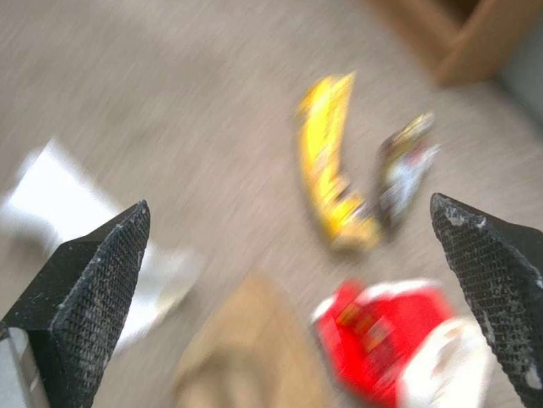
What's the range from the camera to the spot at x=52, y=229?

approximately 24.6cm

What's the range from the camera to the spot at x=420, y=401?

approximately 27.0cm

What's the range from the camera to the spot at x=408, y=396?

approximately 26.9cm

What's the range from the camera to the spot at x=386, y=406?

approximately 26.8cm

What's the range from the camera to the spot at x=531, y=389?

approximately 8.2cm

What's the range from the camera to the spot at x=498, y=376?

approximately 34.5cm

